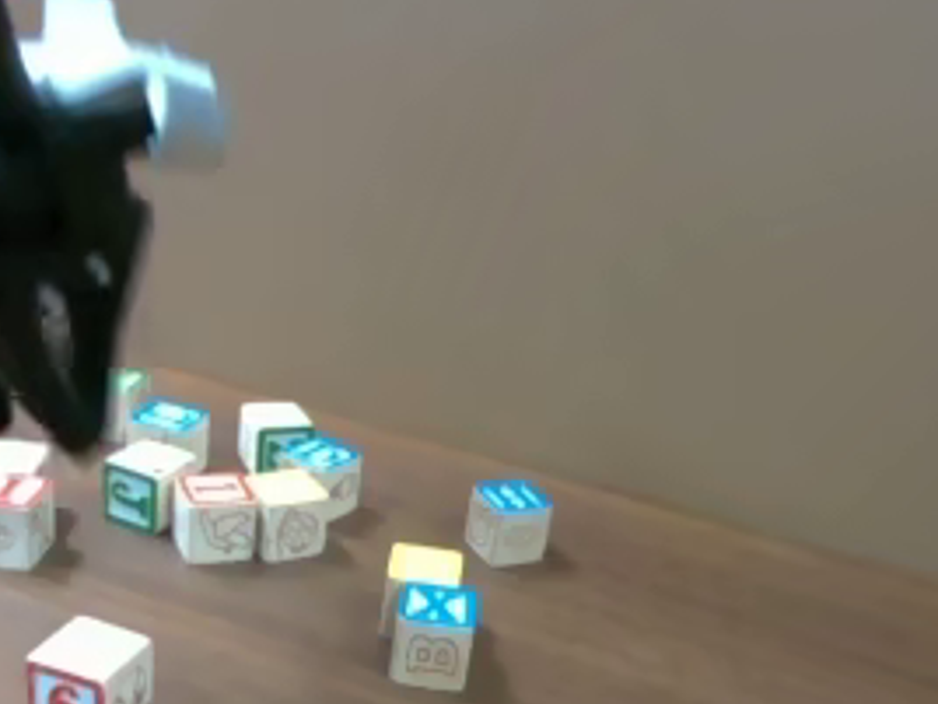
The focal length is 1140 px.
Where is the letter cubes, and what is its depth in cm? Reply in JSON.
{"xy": [229, 502], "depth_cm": 49.6}
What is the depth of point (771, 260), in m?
0.587
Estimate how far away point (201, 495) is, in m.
0.496
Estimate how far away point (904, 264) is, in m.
0.570
